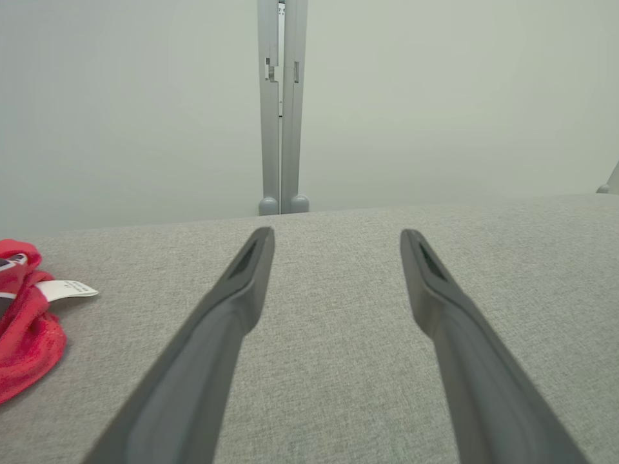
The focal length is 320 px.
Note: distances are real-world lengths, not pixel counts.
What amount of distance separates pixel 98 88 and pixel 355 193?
50.4 cm

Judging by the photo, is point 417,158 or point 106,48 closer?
point 106,48

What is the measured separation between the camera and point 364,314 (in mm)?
232

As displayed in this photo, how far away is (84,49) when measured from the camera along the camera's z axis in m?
0.463

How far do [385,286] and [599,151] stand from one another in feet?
3.174

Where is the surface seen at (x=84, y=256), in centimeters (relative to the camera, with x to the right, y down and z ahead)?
(-19.8, 2.1, 28.4)

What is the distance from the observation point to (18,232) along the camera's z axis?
583 mm

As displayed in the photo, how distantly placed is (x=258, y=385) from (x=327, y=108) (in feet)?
1.718

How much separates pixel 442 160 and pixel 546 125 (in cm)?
29.1

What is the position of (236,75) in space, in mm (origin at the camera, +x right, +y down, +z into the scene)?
(-123, -266, 527)

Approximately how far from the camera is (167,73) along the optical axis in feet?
1.654

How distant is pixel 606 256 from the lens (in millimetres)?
313

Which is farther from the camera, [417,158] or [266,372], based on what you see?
[417,158]

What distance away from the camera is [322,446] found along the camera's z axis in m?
0.159

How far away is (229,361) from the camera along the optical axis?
74mm

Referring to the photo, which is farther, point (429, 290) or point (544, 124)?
point (544, 124)

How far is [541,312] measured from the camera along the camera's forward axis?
0.239 m
